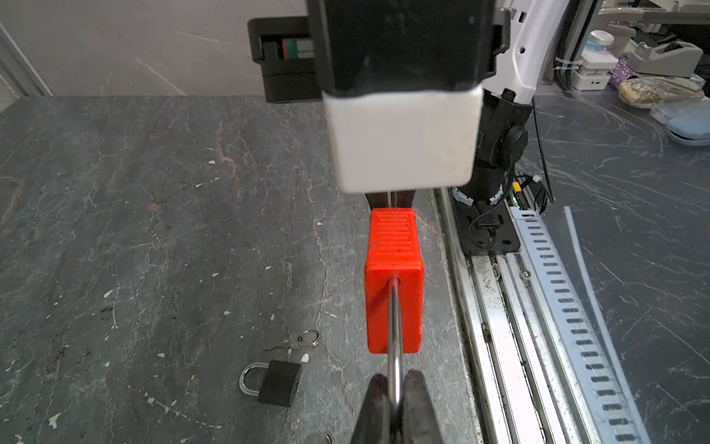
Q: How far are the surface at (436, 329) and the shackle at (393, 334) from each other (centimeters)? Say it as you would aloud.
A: twenty-five centimetres
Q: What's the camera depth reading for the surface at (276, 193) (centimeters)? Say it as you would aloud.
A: forty-seven centimetres
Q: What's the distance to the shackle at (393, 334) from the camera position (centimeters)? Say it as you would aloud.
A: ten centimetres
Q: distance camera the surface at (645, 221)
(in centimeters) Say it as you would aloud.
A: thirty-nine centimetres
